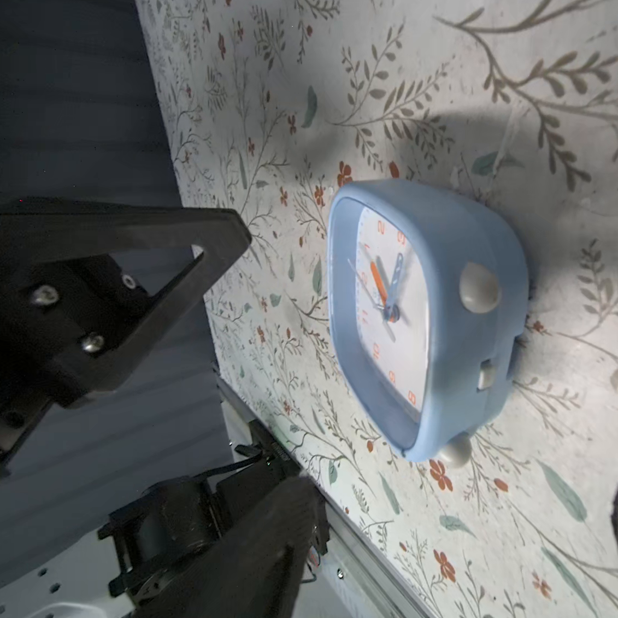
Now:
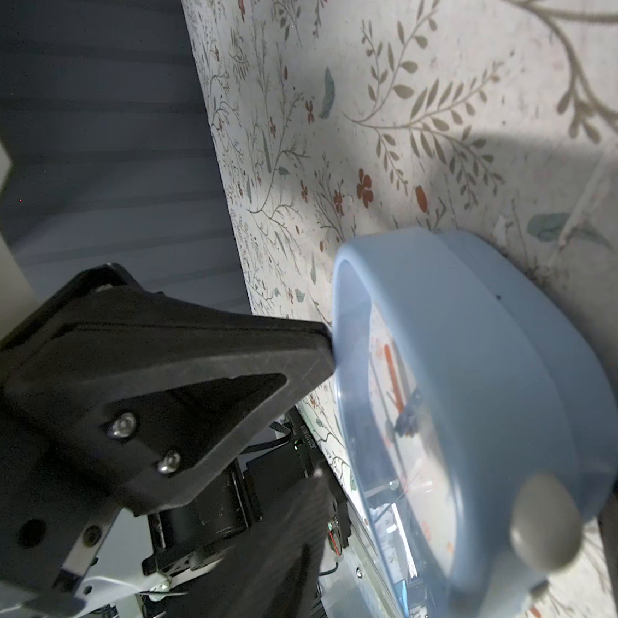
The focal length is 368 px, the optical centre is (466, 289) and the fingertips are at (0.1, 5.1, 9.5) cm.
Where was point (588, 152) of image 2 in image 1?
[504, 109]
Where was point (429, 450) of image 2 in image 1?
[408, 320]
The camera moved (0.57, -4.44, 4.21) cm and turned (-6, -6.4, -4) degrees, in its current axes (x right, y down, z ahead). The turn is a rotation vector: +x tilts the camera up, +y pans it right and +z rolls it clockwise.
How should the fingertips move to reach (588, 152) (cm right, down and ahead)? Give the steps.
Match in image 1: (504, 109)
Lens distortion: small, but non-square pixels can throw off triangulation
Estimated depth ≈ 8.2 cm
Right of the camera ≈ 2.7 cm
Down from the camera ≈ -2.9 cm
From the fingertips = (right, down, depth) − fingertips = (2.7, -2.9, 8.2) − (0.1, 5.1, 9.5) = (2.6, -8.0, -1.3) cm
Would closing now pinch that exact spot? no
